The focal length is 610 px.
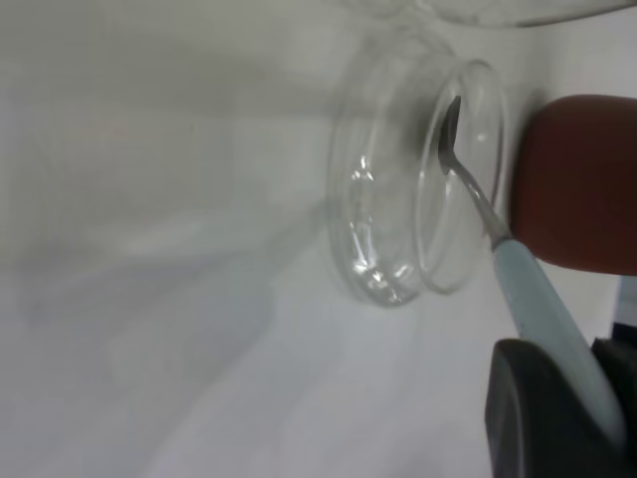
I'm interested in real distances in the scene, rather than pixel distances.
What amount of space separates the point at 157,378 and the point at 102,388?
1.4 centimetres

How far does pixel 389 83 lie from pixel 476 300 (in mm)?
152

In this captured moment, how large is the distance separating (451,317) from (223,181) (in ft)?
0.57

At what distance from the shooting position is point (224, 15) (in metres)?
0.13

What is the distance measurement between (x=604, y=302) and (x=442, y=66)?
589 mm

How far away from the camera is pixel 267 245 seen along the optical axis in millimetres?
159

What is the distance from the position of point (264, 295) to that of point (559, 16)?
27.4cm

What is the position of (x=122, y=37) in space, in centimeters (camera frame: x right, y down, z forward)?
(-3.7, -3.9, 11.3)

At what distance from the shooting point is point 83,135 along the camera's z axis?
0.361 ft

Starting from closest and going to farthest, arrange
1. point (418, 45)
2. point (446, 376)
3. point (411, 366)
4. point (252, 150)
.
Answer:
point (252, 150)
point (418, 45)
point (411, 366)
point (446, 376)

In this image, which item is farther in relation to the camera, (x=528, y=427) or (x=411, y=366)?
(x=411, y=366)

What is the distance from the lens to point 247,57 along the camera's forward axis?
141 mm

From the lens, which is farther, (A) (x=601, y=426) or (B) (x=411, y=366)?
(B) (x=411, y=366)

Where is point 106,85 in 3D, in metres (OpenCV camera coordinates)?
(-0.040, -0.029, 0.112)

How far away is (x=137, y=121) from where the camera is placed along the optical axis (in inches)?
4.68

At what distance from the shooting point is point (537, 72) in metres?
0.33

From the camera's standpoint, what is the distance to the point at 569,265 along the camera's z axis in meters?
0.32

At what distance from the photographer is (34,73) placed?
0.331ft

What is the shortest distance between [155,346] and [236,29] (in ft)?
0.24

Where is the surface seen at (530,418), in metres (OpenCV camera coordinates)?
(0.032, 0.027, 0.096)

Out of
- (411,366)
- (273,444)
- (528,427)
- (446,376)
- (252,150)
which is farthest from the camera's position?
(446,376)

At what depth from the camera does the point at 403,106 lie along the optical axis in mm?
206
